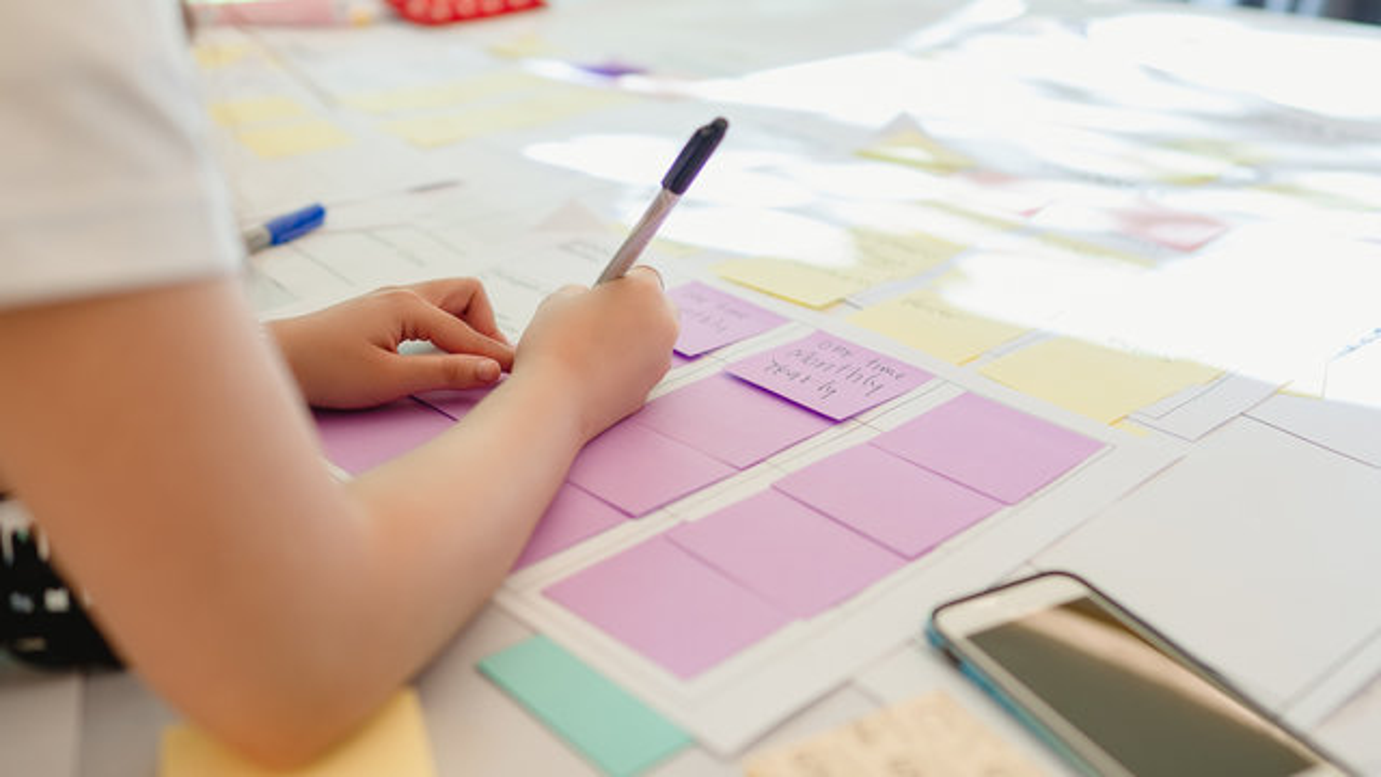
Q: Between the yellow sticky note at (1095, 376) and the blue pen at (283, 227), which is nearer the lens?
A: the yellow sticky note
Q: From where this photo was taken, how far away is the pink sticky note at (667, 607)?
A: 567 millimetres
